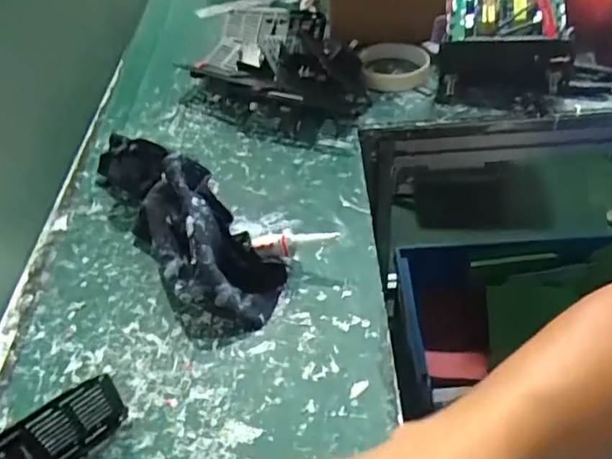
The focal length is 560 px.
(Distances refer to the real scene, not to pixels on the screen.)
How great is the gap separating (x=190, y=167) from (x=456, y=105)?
298 mm

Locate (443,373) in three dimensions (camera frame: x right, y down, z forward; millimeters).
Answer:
(246, 259, 1009)

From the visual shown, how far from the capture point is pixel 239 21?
0.72m

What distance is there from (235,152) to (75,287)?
20.6 centimetres

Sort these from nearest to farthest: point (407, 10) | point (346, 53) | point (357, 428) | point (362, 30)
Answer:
1. point (357, 428)
2. point (346, 53)
3. point (407, 10)
4. point (362, 30)

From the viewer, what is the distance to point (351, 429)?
349mm

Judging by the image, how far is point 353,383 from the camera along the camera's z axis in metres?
0.37

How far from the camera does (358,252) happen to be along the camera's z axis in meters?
0.46

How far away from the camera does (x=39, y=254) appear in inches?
18.64

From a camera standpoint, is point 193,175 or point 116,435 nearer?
point 116,435

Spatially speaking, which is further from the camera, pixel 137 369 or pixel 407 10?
pixel 407 10

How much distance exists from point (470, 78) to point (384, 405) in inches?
15.32

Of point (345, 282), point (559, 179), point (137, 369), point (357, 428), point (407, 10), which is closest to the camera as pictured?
point (357, 428)

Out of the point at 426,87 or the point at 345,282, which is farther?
the point at 426,87

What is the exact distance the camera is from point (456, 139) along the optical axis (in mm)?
598

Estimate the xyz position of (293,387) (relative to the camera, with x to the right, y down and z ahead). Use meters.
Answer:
(-0.008, 0.105, 0.373)

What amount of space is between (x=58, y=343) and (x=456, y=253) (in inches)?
33.43

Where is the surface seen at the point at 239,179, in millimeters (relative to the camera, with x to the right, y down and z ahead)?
(-64, -48, 539)

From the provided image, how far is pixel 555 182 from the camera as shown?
169.4cm

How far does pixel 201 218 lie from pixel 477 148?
0.34m

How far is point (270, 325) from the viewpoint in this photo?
0.41m

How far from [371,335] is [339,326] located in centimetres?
2.4

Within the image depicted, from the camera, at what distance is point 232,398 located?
0.37 metres
